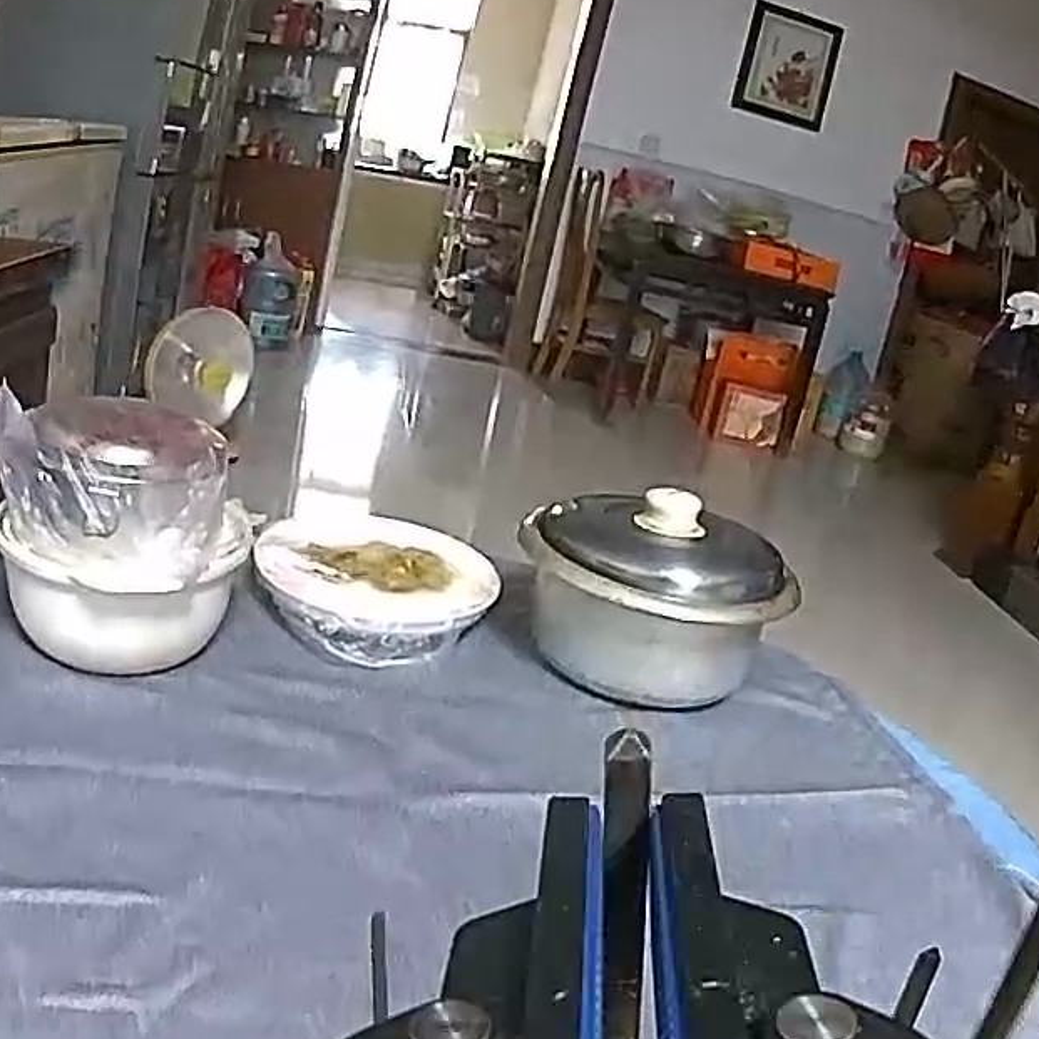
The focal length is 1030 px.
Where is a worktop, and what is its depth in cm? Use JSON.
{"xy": [109, 887], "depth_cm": 44.1}
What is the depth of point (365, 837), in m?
0.54
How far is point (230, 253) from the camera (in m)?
4.01
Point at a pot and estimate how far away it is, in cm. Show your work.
Position in the image: (656, 611)
Edges: (531, 611), (801, 586)
Size in pixels = √((801 - 531)² + (611 - 586)²) = 271 px
True size ≈ 20.2 cm
Distance = focal length · true size / size in pixels = 1030 · 20.2 / 271 = 76.8 cm
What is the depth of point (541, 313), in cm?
481.4
